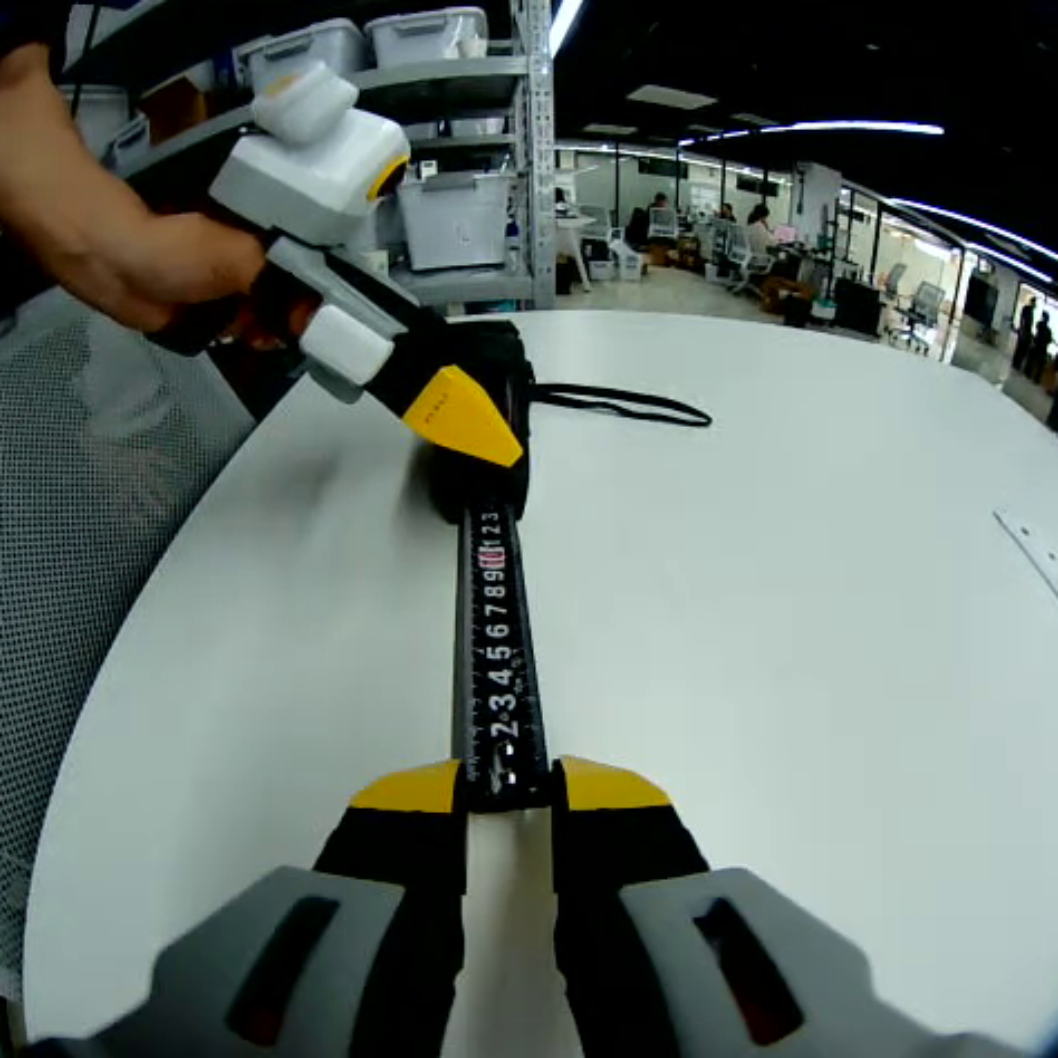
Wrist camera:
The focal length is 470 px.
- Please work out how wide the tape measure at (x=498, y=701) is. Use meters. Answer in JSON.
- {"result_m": 0.024}
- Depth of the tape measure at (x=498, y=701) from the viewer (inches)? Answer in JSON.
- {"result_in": 5.3}
